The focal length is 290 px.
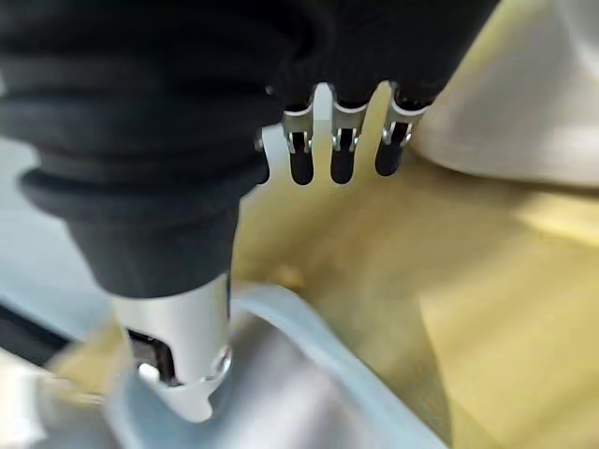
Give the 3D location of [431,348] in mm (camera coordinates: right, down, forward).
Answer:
(74, 56, 150)

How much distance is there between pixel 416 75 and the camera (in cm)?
6.8

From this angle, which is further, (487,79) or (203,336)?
(487,79)

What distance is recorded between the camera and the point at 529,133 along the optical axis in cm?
17.1

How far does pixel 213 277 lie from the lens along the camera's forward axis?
0.063 metres

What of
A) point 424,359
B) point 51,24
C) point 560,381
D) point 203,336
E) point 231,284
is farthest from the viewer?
point 231,284

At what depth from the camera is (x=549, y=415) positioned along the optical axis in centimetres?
11.1

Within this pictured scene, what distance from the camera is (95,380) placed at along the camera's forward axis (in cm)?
20.9

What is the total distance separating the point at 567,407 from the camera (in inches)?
4.33

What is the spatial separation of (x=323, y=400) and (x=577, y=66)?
215mm

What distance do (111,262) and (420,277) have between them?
16.6 centimetres

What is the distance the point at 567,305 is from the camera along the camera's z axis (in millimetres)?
132

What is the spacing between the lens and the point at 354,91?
3.06 inches

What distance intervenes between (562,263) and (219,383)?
16.9 centimetres

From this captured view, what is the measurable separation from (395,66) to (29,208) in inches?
9.48

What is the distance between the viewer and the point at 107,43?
0.129 feet

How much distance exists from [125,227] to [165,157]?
0.59 inches

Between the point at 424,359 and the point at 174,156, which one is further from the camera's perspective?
the point at 424,359

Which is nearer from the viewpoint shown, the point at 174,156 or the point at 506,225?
the point at 174,156

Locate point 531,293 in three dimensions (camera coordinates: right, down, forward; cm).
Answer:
(11.8, 2.6, 14.3)

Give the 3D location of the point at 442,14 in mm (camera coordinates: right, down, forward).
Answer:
(27, -38, 50)

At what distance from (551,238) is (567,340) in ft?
0.189

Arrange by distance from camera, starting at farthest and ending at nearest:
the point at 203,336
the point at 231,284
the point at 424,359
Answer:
the point at 231,284 > the point at 424,359 > the point at 203,336
